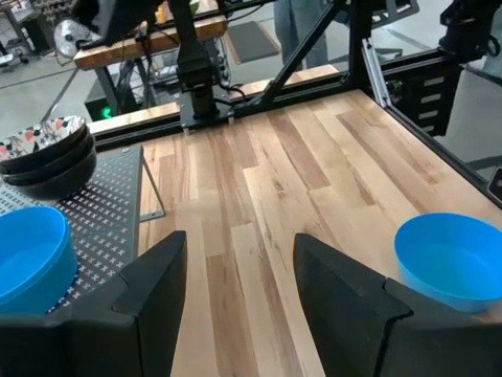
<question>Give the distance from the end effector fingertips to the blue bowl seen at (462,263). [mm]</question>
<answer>413mm from the fingertips.</answer>
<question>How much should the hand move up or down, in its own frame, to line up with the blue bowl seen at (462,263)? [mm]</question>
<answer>Move 162mm down.</answer>
